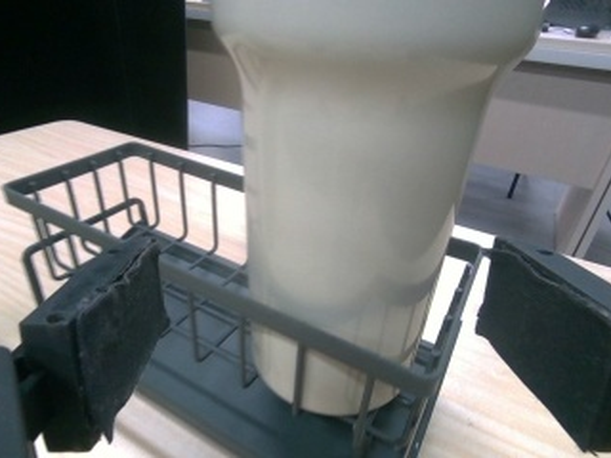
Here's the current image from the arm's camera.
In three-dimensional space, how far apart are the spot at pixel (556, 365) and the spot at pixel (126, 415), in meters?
0.21 meters
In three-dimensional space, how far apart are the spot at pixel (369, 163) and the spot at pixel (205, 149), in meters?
2.31 meters
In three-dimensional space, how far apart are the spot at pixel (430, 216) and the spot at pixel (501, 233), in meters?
1.85 meters
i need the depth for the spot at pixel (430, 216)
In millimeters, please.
132 millimeters
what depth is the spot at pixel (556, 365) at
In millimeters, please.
77 millimeters
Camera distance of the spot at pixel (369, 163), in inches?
5 inches
